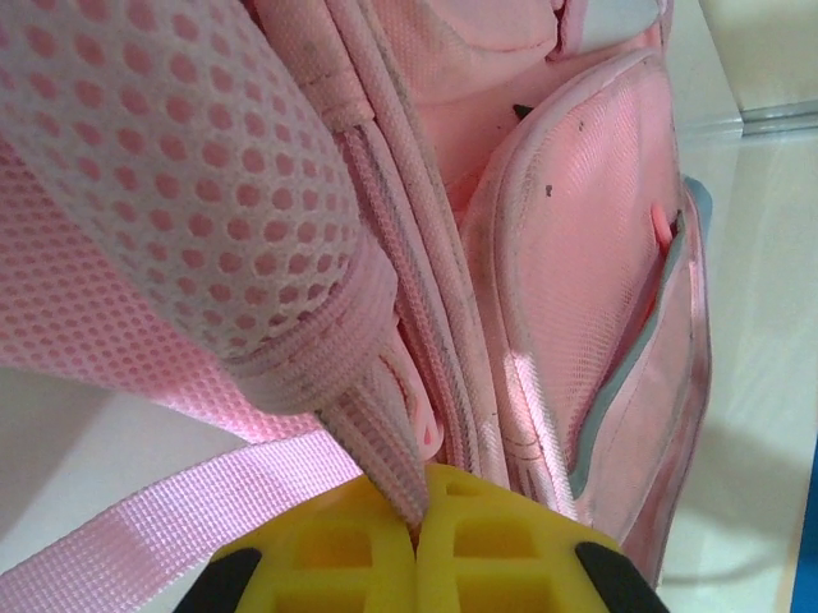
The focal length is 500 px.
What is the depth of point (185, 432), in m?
0.17
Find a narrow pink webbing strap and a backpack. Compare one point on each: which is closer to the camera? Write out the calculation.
Narrow pink webbing strap: pixel (120, 558), depth ≈ 12.2 cm
Backpack: pixel (208, 273), depth ≈ 5.6 cm
Comparison: 5.6 < 12.2
Closer: backpack
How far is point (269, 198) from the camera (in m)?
0.06
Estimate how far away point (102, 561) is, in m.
0.12
